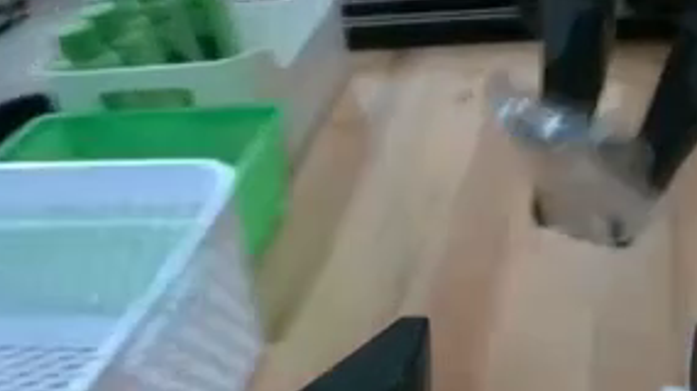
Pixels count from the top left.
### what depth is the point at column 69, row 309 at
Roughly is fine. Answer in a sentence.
The camera is 0.39m from the point at column 69, row 309.

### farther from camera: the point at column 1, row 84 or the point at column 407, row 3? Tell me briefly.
the point at column 1, row 84

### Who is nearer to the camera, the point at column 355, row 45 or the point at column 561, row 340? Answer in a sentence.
It looks like the point at column 561, row 340 is nearer.

